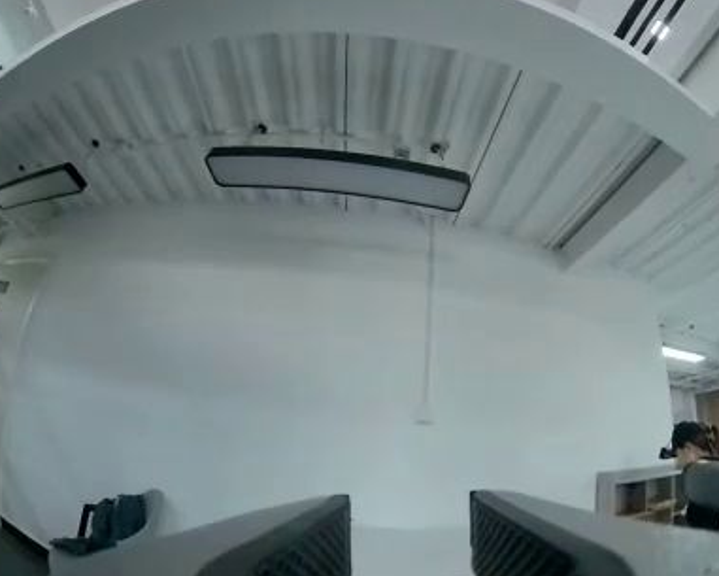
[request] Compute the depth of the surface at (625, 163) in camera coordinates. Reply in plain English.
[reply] Maybe 1.06 m.
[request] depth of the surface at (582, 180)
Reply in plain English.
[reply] 1.25 m, roughly.
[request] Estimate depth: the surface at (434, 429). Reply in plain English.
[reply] About 1.21 m.
